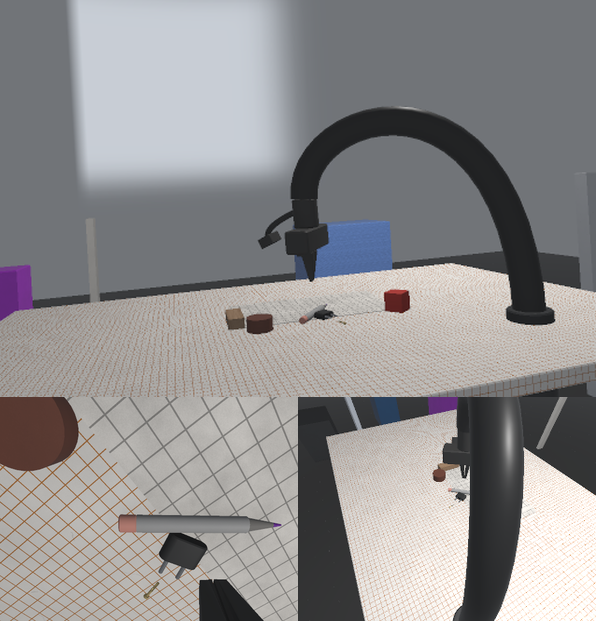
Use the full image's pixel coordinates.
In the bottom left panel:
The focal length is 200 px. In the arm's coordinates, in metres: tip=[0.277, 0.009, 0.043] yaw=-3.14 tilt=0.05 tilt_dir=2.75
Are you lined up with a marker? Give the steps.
Marker: pixel (190, 524)
Spot straight below the gripper: (189, 529)
Error right in the picture ≈ 0.000 m
Error up in the picture ≈ 0.005 m
Picture right, in the arm's axes = (cos(yaw), sin(yaw)) = (cos(-3.14), sin(-3.14)) = (-1.000, -0.002)
Picture up, in the arm's axes = (-sin(yaw), cos(yaw)) = (0.002, -1.000)
Move = error right × picture right + error up × picture up = 0.000 × (-1.000, -0.002) + 0.005 × (0.002, -1.000) = (0.000, -0.005) m
Goal = tip + move = (0.277, 0.009) + (0.000, -0.005) = (0.277, 0.004) m
Distance to move = √(0.000² + (-0.005)²) = 0.005 m
Lined up (within 0.02 m)? 0.005 < 0.02, so yes
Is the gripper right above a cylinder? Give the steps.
Cylinder: pixel (31, 428)
Spot straight below the gripper: (189, 529)
Error right in the picture ≈ -0.104 m
Error up in the picture ≈ 0.079 m
Picture right, in the arm's axes = (cos(yaw), sin(yaw)) = (cos(-3.14), sin(-3.14)) = (-1.000, -0.002)
Picture up, in the arm's axes = (-sin(yaw), cos(yaw)) = (0.002, -1.000)
Move = error right × picture right + error up × picture up = -0.104 × (-1.000, -0.002) + 0.079 × (0.002, -1.000) = (0.104, -0.079) m
Goal = tip + move = (0.277, 0.009) + (0.104, -0.079) = (0.381, -0.070) m
Distance to move = √(0.104² + (-0.079)²) = 0.131 m
Lined up (within 0.02 m)? 0.131 ≥ 0.02, so no
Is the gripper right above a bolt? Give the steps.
Bolt: pixel (147, 595)
Spot straight below the gripper: (189, 529)
Error right in the picture ≈ -0.040 m
Error up in the picture ≈ -0.083 m
Picture right, in the arm's axes = (cos(yaw), sin(yaw)) = (cos(-3.14), sin(-3.14)) = (-1.000, -0.002)
Picture up, in the arm's axes = (-sin(yaw), cos(yaw)) = (0.002, -1.000)
Move = error right × picture right + error up × picture up = -0.040 × (-1.000, -0.002) + (-0.083) × (0.002, -1.000) = (0.040, 0.083) m
Goal = tip + move = (0.277, 0.009) + (0.040, 0.083) = (0.317, 0.092) m
Distance to move = √(0.040² + 0.083²) = 0.092 m
Lined up (within 0.02 m)? 0.092 ≥ 0.02, so no
